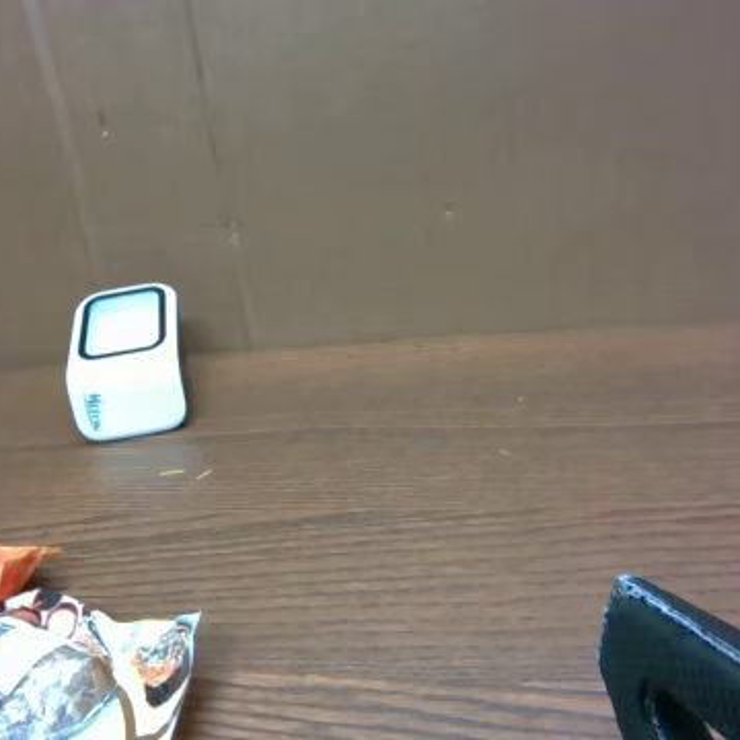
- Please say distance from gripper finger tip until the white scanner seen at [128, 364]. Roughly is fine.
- 0.44 m
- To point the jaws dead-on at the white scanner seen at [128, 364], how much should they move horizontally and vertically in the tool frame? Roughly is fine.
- left: 0.12 m / down: 0.14 m
